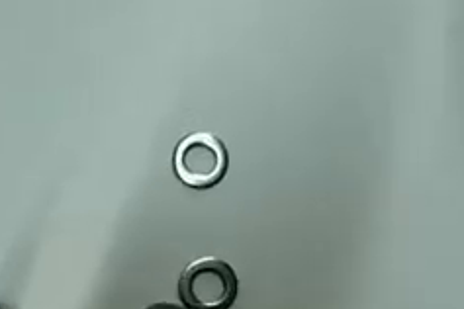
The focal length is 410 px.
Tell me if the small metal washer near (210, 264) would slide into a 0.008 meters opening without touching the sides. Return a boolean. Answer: False
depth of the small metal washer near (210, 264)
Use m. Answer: Approximately 0.132 meters
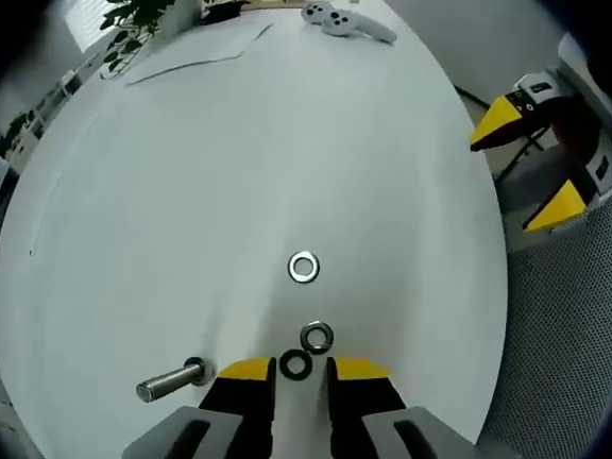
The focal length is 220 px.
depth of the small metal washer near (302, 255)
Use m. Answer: Approximately 0.138 meters
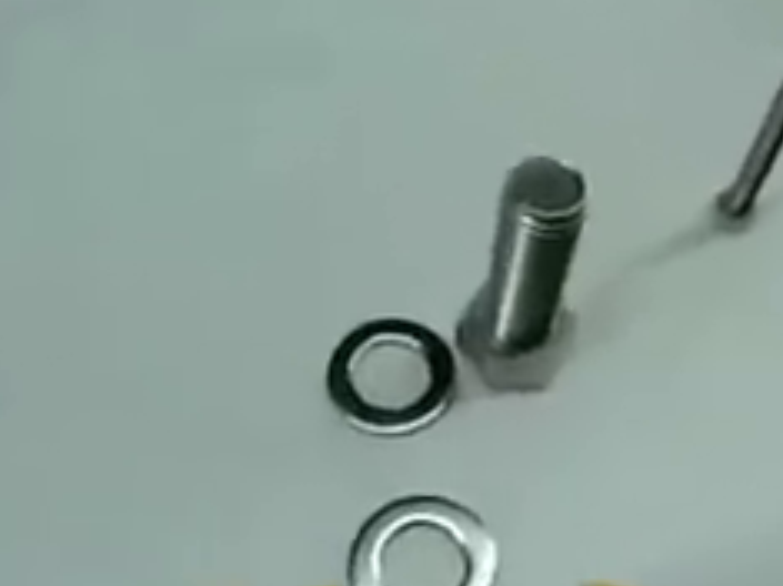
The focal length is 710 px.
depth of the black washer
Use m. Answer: Approximately 0.191 meters
